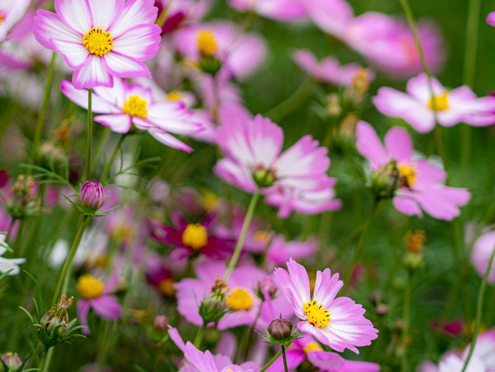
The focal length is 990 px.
Figure out the length of the flower head located at (410, 175).
78 mm
What would the magenta cosmos flower located at (137, 111) measure tip to tip?
76 mm
Give me the range from the camera to the magenta cosmos flower located at (137, 111).
508 mm
Width of the yellow disc floret located at (98, 41) please.
16 mm
